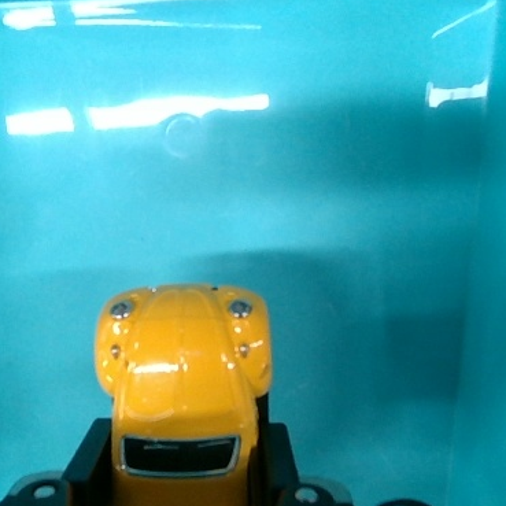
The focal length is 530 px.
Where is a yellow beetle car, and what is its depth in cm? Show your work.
Location: (183, 348)
Edges: (113, 438), (257, 438)
Size in the image = 257 - 113 = 144 px
True size ~ 3.6 cm
Depth = focal length * true size / size in the image = 530 * 3.6 / 144 = 13.2 cm
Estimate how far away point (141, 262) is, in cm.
21.7
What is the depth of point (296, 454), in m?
0.233
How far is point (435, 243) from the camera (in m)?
0.203
